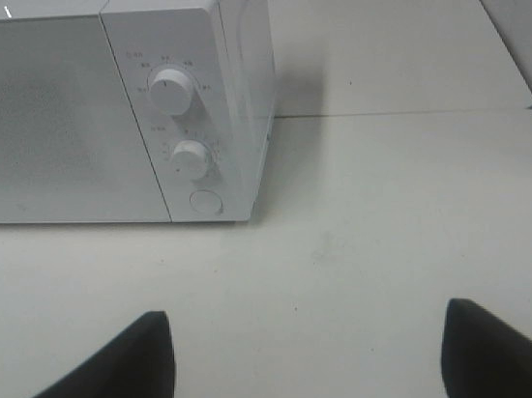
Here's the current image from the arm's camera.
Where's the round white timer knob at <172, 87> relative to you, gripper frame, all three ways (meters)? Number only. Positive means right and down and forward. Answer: (-0.102, -0.025, 0.336)
